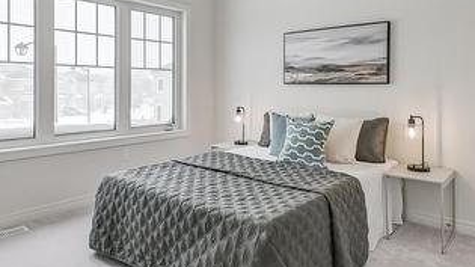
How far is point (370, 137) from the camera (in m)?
3.070
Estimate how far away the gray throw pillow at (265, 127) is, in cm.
377.2
